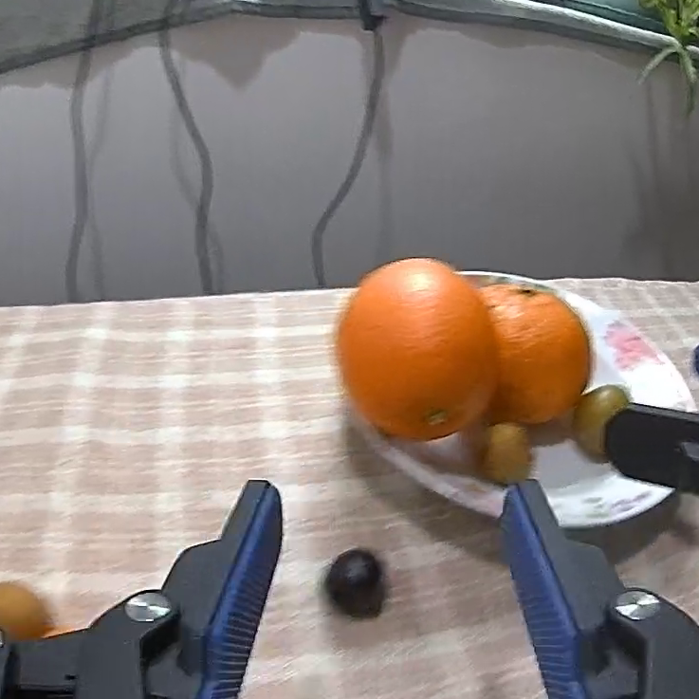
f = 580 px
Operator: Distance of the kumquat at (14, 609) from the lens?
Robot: 0.151 m
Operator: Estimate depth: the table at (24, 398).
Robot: 0.252 m
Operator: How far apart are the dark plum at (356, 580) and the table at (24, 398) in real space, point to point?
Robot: 0.193 m
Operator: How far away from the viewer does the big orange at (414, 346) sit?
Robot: 0.202 m
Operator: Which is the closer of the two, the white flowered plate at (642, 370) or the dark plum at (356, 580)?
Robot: the dark plum
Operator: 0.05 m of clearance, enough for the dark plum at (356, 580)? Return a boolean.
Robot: true
